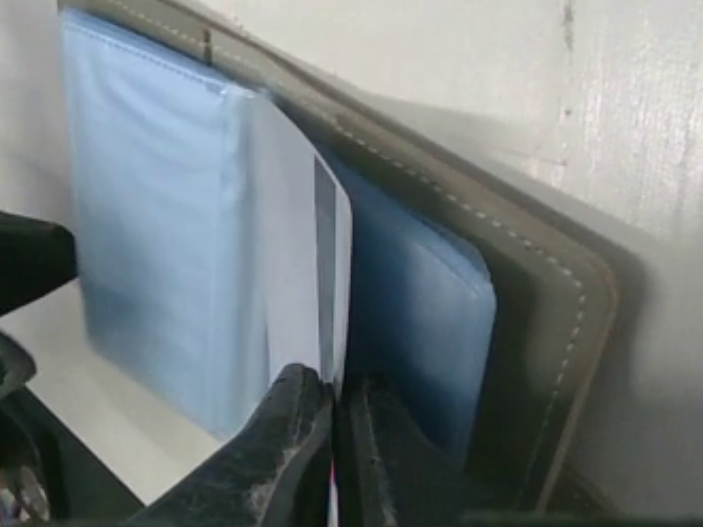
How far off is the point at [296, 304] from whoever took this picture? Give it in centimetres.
16.0 centimetres
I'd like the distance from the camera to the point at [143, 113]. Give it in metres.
0.183 metres
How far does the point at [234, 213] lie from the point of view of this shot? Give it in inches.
6.8 inches
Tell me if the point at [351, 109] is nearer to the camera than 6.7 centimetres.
No
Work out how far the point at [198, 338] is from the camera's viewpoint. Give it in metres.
0.197 metres
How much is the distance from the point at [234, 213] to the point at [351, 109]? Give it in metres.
0.038 metres
